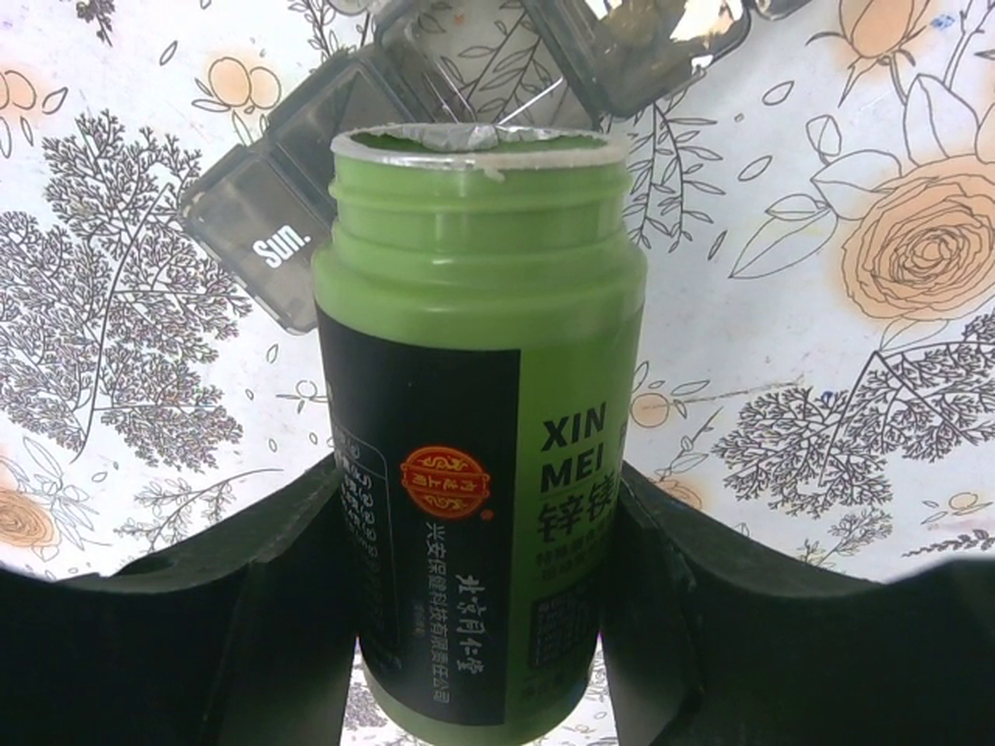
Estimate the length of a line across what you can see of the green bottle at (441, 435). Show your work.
True size ≈ 4.4 cm
Opposite edges: (333, 435), (625, 435)
Size in pixels = 625 - 333 = 292 px
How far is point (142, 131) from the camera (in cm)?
14.4
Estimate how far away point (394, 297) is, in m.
0.074
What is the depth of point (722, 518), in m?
0.199
